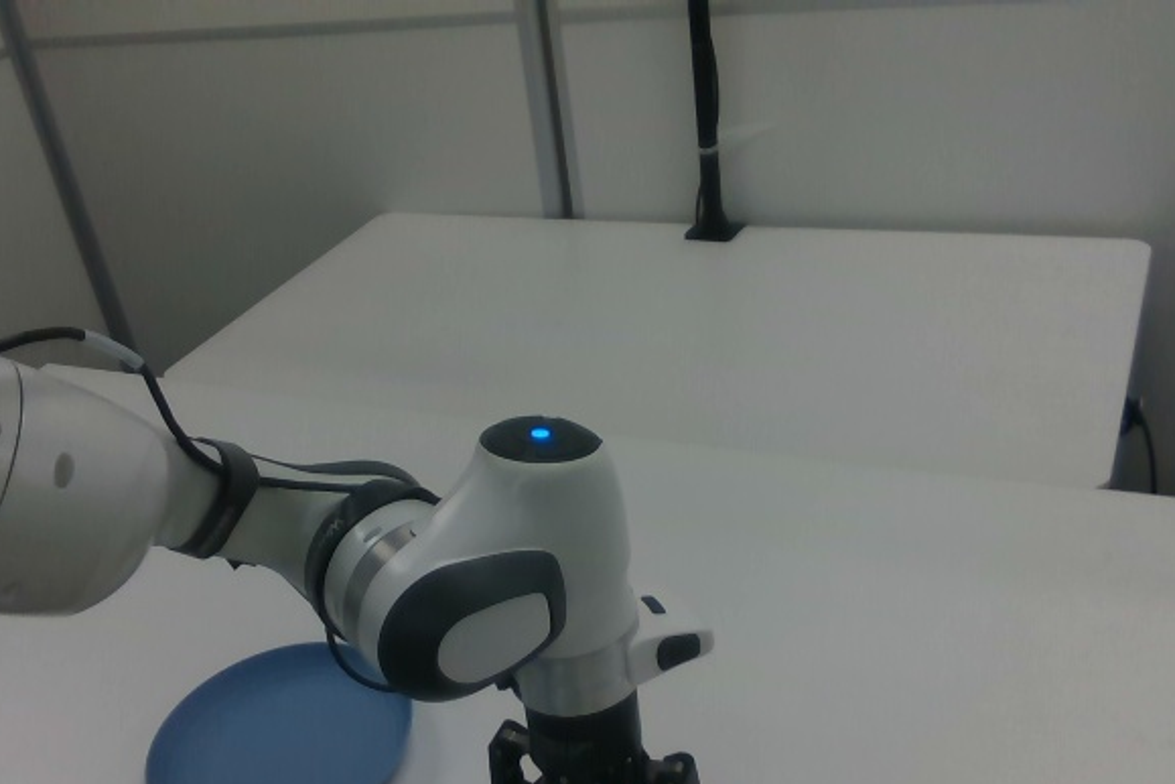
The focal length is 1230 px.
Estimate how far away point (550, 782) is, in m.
0.826
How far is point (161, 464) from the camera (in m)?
0.562
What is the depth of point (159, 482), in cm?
55.7
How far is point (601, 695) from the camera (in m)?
0.747
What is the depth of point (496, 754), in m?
0.845
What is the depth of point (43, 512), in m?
0.504
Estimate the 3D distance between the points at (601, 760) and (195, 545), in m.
0.286
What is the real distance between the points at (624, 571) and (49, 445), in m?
0.342
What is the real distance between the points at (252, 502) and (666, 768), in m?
0.318
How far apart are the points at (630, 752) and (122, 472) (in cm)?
39.5
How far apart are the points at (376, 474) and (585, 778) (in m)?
0.252
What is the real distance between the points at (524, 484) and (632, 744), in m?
0.218
